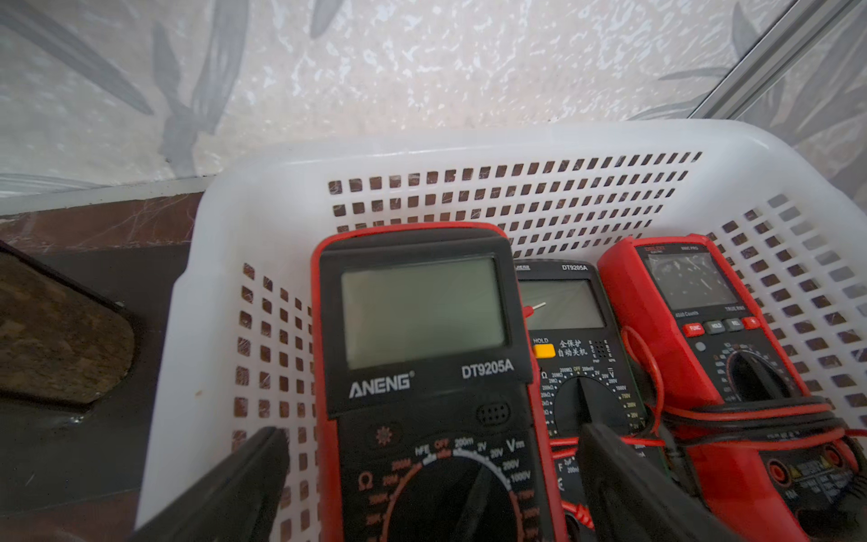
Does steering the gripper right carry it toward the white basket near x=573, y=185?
yep
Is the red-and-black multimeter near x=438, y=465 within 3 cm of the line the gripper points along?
yep
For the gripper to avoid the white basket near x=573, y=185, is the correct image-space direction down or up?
down
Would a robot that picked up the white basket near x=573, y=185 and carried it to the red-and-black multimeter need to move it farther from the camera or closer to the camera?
closer
